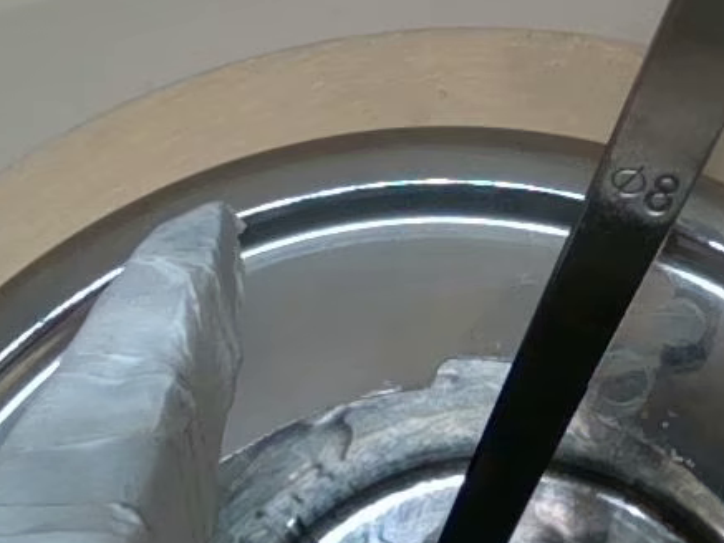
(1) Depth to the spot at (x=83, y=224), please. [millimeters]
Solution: ~225 mm
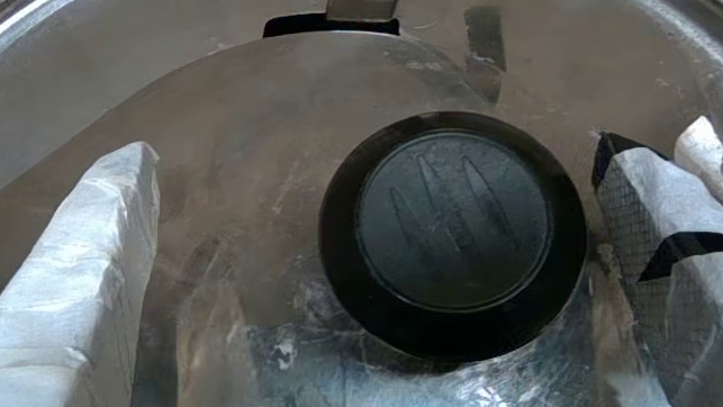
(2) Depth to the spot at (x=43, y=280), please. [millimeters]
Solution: ~66 mm
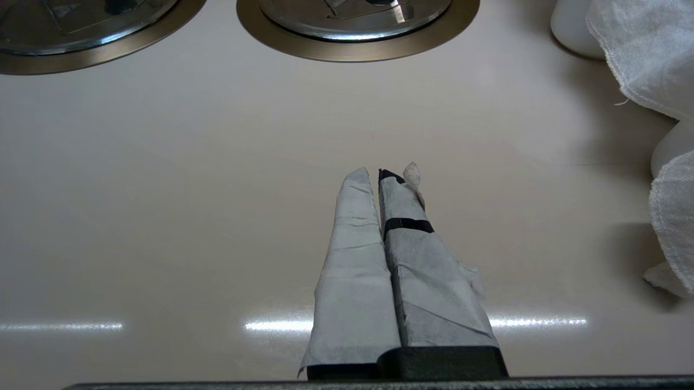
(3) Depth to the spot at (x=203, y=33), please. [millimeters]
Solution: ~397 mm
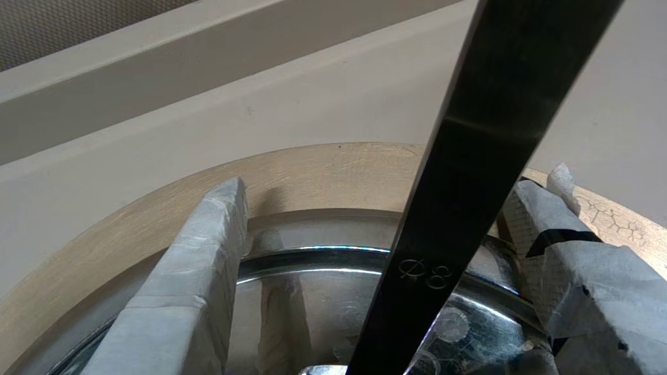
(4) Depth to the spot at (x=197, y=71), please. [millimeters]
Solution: ~162 mm
